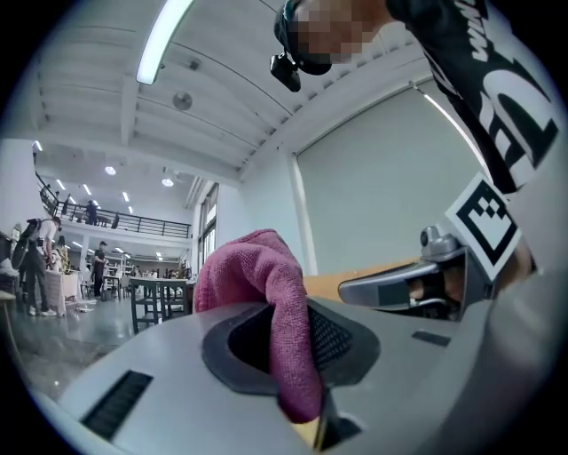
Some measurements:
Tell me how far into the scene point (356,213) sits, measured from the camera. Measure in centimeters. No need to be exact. 108 cm
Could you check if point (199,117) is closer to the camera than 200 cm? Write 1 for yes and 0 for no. 1
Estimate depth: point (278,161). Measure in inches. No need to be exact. 56 in
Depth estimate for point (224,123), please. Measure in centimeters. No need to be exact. 125 cm
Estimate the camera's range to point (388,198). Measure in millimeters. 928 mm
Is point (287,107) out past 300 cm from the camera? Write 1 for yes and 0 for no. 0
